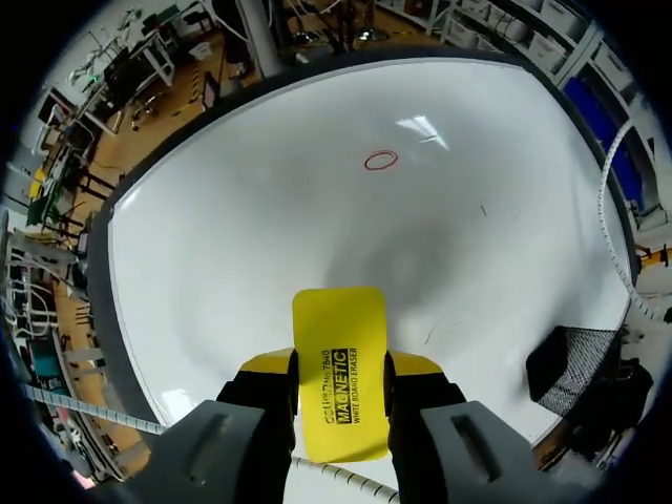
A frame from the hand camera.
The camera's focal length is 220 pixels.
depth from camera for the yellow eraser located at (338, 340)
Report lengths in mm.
98 millimeters
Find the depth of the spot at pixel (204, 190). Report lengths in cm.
19.2 centimeters
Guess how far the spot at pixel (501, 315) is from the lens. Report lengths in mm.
161 millimeters
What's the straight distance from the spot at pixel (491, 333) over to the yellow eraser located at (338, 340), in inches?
6.1 inches
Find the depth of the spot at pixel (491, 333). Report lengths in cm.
15.9 centimeters
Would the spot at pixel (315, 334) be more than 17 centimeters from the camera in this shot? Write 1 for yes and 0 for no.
0
